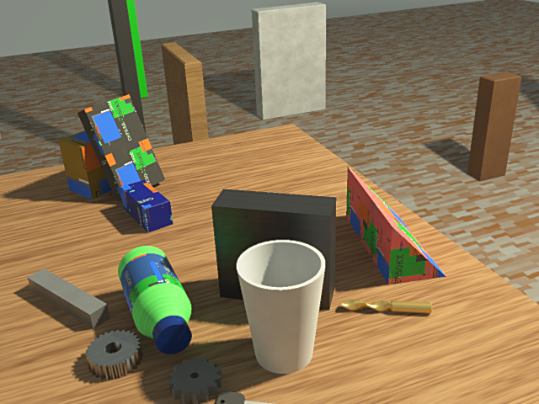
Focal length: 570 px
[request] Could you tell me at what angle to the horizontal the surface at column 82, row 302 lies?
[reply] ~0°
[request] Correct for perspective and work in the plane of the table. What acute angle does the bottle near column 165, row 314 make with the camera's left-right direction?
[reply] ~66°
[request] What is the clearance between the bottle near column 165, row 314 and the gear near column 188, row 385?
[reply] ~0.9 cm
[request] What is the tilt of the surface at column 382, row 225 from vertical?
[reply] ~0°
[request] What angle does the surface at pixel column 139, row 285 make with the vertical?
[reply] ~57°
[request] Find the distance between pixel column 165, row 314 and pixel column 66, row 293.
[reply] ~12.9 cm
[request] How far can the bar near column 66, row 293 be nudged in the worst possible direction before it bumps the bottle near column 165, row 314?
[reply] ~1.8 cm
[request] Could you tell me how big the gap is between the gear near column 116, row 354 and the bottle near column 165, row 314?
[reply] ~0.4 cm
